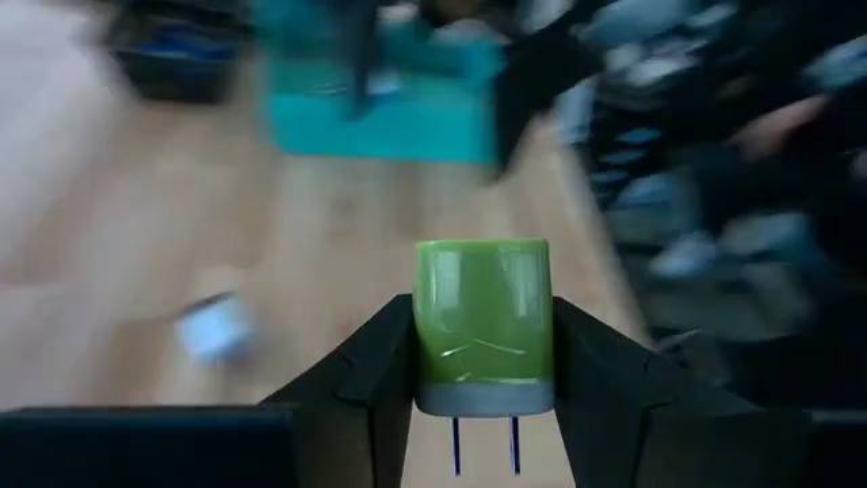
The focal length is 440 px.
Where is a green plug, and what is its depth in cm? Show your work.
Position in the image: (482, 326)
Edge pixels: (480, 240), (484, 417)
Size in the image = √((484 − 480)² + (417 − 240)²) = 177 px
Real size ≈ 3.5 cm
Distance from the camera = focal length × real size / size in the image = 440 × 3.5 / 177 = 8.7 cm
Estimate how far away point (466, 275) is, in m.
0.089
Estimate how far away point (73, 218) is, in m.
0.315
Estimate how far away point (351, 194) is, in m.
0.408
